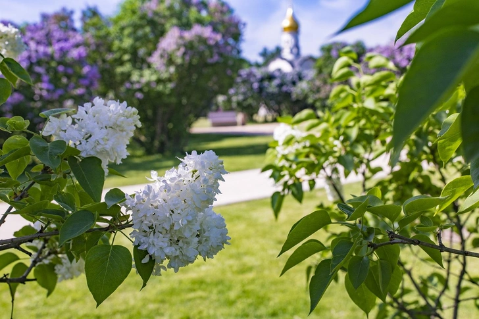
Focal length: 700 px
How far would I have to move to get from the green leaf seen at (106, 269) to the white lilac flower cluster seen at (180, 214) in a straight line?
A: 116 millimetres B: 171 millimetres C: 53 millimetres D: 78 millimetres
Answer: A
depth of the green leaf seen at (106, 269)
A: 507 millimetres B: 874 millimetres
Answer: B
Answer this for the image: the point at (77, 167) closer to the camera than the point at (478, 264)?
A: No B: Yes
Answer: B
Looking at this photo, what's the depth of the white lilac flower cluster seen at (180, 214)?
A: 1472 millimetres B: 876 millimetres
Answer: B
the depth at the point at (197, 193)?
A: 877 millimetres B: 1396 millimetres
Answer: A
